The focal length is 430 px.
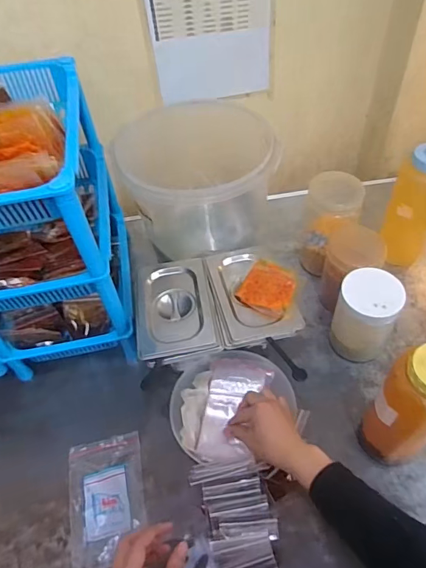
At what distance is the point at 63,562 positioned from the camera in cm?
53.1

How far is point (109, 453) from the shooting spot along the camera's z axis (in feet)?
2.00

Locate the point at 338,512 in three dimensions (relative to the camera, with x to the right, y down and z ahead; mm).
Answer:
(135, 245, 442)

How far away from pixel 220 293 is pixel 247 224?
6.87 inches

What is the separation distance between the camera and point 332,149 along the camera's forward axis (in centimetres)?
99.4

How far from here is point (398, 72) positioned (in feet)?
2.79

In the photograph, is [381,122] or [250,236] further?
[381,122]

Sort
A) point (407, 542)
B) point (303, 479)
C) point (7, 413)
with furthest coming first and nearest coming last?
point (7, 413)
point (303, 479)
point (407, 542)

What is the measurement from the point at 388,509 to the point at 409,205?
0.48 m

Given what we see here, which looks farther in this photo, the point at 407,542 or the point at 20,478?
the point at 20,478

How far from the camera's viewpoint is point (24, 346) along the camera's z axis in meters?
0.69

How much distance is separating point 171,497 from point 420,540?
0.31 metres

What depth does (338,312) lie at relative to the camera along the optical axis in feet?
2.13

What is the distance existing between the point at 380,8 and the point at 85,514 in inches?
37.89

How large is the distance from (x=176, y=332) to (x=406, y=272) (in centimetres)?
45.7

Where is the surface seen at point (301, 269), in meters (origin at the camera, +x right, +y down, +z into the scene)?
(0.167, -0.026, 0.798)

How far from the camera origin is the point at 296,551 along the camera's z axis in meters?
0.51

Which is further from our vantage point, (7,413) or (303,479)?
(7,413)

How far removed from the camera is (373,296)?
0.59m

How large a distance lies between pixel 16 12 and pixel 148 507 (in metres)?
0.73

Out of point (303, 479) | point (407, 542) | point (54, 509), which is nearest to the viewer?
point (407, 542)

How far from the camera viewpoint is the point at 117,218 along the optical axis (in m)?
0.83

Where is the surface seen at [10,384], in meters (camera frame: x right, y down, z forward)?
(-0.312, 0.157, 0.694)
